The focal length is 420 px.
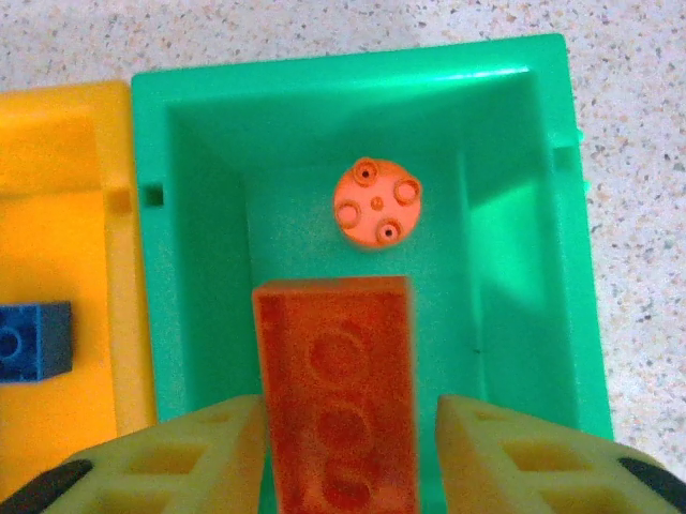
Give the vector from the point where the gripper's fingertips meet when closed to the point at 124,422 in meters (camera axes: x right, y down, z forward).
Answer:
(-0.061, 0.009, 0.019)

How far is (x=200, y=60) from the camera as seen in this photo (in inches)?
7.66

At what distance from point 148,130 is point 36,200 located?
11.6cm

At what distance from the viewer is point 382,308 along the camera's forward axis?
0.284 feet

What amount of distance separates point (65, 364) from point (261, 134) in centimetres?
13.4

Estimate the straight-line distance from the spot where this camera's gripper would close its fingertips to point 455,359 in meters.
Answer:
0.103

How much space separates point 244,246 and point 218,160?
4.0 cm

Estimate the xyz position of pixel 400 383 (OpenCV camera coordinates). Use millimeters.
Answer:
(12, 26, 90)

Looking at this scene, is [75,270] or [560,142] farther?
[75,270]

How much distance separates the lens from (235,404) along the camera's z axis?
8.4cm

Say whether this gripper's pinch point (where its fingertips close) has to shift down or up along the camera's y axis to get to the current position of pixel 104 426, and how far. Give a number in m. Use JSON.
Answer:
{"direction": "down", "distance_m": 0.040}

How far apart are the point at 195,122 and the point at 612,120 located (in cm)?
18.0

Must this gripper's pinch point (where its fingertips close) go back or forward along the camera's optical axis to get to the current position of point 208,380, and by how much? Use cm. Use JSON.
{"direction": "forward", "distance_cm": 3.0}

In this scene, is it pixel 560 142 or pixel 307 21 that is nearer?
pixel 560 142

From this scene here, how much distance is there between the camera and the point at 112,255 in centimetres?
11.3

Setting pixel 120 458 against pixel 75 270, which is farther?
pixel 75 270

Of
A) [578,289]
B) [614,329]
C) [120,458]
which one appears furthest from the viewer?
[614,329]

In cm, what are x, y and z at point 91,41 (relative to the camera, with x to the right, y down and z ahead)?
(-12.0, -10.4, 19.6)

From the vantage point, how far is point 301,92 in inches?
4.51

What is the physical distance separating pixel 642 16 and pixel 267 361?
0.742 ft

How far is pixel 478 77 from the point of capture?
11.4 centimetres

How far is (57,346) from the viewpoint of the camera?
17.5cm

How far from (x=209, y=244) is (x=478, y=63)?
0.317 ft

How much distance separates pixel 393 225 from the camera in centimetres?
14.9

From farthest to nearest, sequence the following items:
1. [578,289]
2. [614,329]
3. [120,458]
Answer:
[614,329], [578,289], [120,458]

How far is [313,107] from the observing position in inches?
4.88

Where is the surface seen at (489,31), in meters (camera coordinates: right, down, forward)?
(0.067, -0.106, 0.192)
